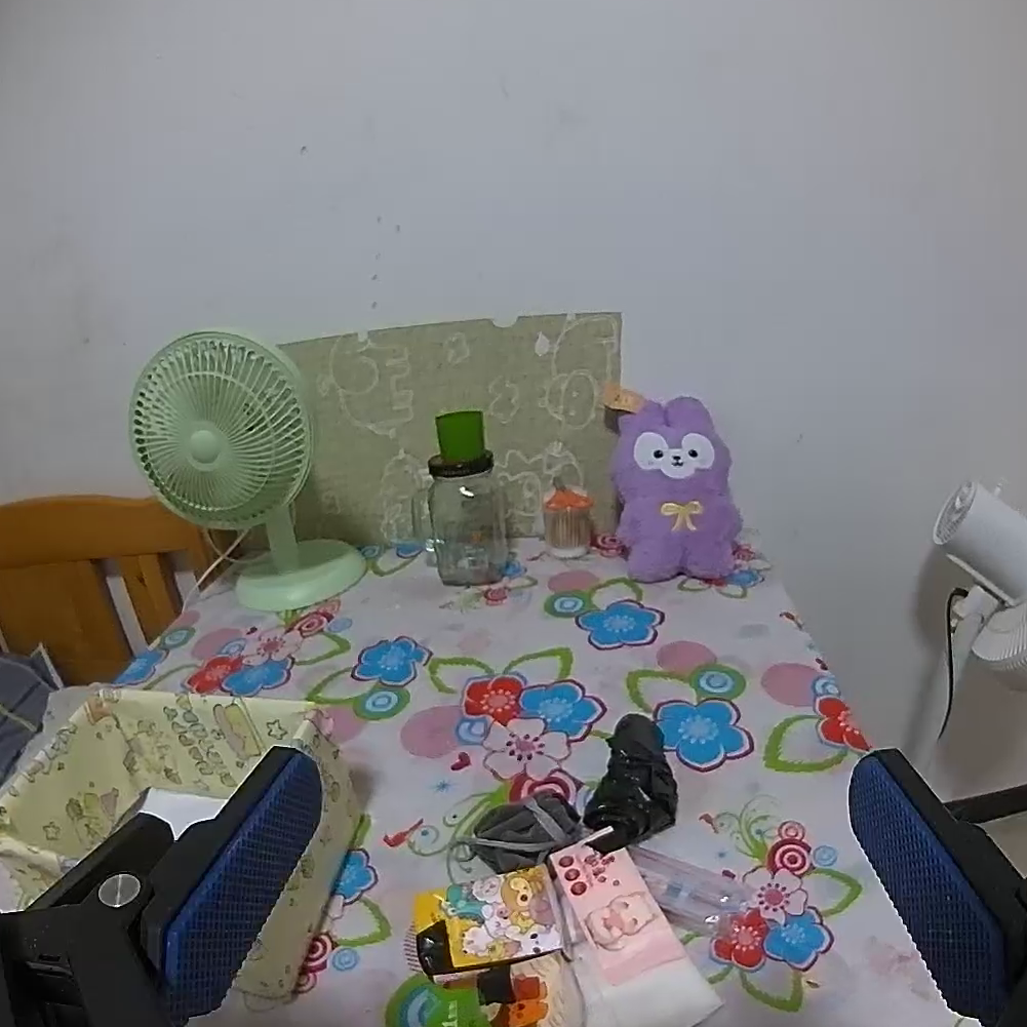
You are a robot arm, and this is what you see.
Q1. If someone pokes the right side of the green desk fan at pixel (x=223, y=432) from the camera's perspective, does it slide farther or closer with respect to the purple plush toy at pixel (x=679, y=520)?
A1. farther

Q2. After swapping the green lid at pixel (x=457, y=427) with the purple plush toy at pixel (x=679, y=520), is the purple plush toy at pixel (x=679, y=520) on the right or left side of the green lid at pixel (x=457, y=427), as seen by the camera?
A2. left

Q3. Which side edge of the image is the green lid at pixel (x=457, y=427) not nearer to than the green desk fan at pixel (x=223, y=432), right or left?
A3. left

